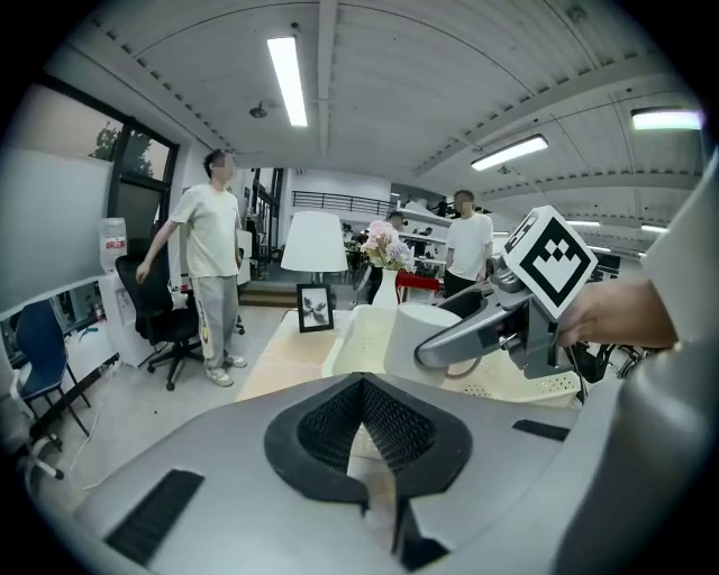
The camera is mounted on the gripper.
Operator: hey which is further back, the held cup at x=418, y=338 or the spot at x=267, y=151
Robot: The spot at x=267, y=151
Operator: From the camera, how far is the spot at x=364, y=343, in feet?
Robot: 1.3 feet
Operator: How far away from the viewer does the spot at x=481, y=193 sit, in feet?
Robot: 10.9 feet
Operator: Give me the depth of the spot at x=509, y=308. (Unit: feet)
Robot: 0.4 feet
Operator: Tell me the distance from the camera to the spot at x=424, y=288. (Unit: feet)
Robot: 7.5 feet
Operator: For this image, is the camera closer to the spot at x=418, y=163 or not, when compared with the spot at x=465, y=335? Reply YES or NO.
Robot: NO
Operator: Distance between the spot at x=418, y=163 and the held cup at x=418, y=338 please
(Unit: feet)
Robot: 12.3 feet
